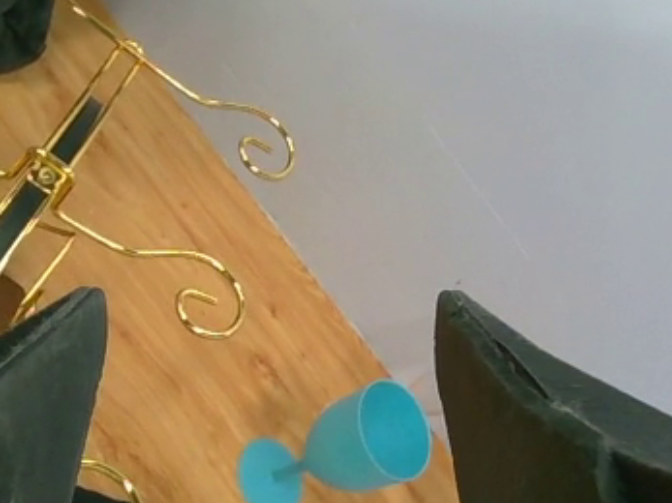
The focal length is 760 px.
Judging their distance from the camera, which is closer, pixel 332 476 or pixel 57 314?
pixel 57 314

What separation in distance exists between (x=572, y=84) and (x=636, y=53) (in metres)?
0.058

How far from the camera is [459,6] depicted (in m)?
0.678

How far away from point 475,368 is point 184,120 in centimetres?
78.3

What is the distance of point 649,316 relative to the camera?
2.405 ft

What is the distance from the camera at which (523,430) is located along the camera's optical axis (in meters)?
0.093

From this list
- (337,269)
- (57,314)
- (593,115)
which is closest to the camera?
(57,314)

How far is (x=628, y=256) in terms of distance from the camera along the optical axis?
0.715 metres

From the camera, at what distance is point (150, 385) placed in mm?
674

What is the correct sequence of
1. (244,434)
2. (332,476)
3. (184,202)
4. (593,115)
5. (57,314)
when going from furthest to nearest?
(184,202)
(244,434)
(593,115)
(332,476)
(57,314)

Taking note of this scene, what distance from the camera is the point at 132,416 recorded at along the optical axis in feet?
2.128

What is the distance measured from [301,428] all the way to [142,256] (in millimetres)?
245

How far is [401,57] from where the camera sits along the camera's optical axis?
2.375 ft

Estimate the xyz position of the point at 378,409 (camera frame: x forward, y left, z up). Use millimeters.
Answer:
(657, -36, -134)

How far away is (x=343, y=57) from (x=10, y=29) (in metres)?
0.316

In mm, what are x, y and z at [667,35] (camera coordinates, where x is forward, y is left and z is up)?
(618, -271, 177)

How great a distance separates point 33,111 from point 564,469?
2.388 ft

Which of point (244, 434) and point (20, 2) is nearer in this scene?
point (20, 2)

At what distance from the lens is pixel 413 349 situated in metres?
0.875

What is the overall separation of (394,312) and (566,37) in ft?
1.174

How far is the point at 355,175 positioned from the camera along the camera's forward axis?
80.5cm

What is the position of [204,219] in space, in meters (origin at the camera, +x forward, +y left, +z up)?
(0.809, 0.143, 0.035)

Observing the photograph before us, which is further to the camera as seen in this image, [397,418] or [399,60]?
[399,60]
